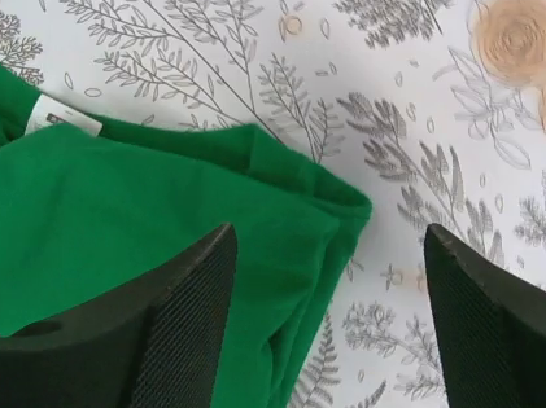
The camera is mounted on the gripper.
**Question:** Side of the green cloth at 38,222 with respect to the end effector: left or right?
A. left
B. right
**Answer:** A

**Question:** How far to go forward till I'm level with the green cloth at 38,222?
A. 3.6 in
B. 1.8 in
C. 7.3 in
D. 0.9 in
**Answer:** D

